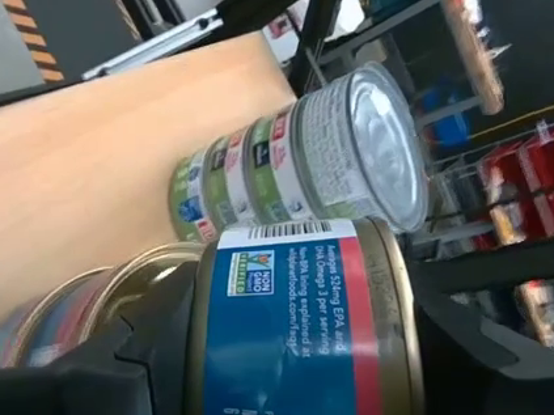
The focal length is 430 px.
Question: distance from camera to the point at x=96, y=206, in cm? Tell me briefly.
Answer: Roughly 21.5 cm.

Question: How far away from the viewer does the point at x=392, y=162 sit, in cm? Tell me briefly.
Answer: Roughly 21.1 cm.

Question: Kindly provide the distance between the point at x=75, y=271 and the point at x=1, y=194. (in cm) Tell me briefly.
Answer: Around 4.8 cm.

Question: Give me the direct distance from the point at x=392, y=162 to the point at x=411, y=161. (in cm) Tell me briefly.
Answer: About 2.1 cm, straight-line.

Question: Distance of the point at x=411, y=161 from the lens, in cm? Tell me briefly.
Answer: Looks like 22.7 cm.

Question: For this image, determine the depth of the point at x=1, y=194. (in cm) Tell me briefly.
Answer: Depth: 17.7 cm.

